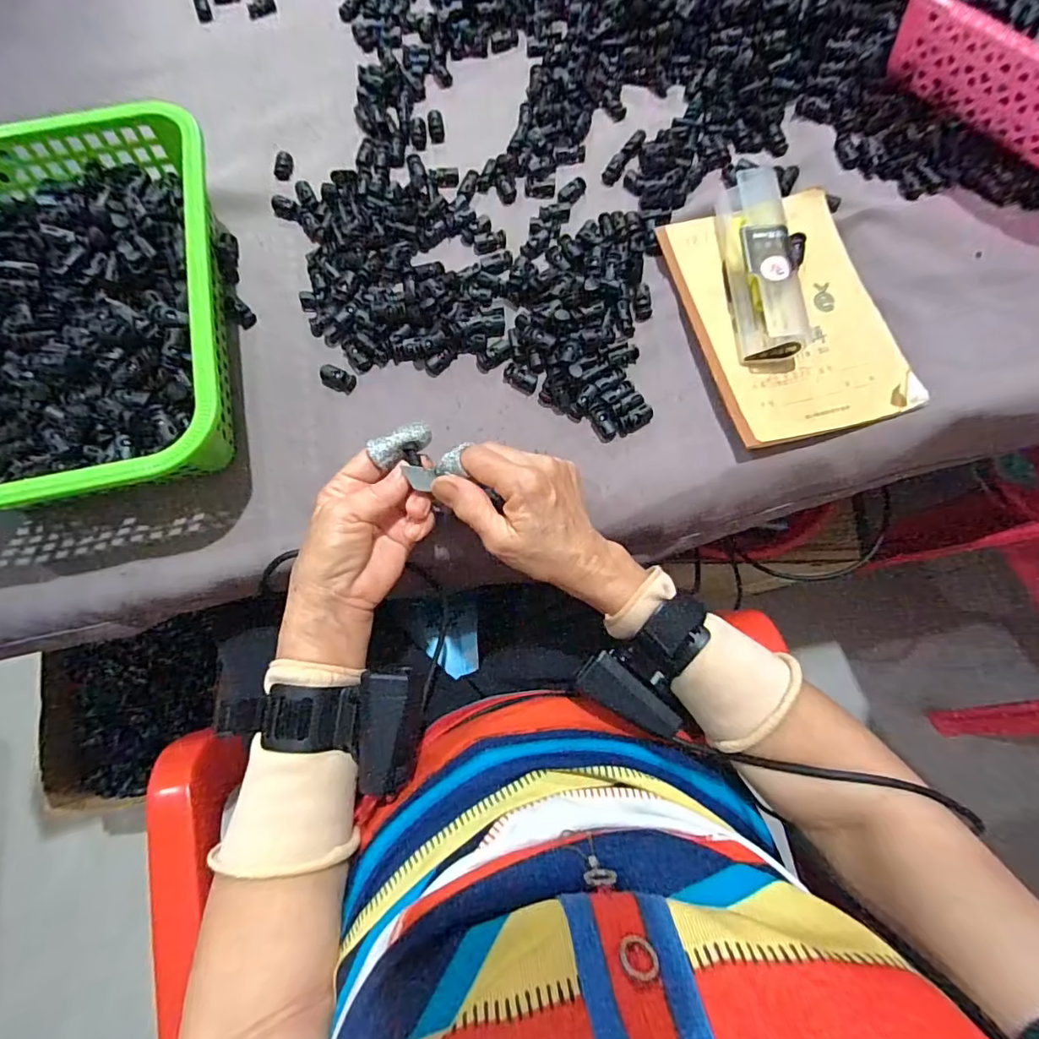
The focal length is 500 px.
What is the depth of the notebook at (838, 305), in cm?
39.5
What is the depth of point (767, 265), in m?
0.38
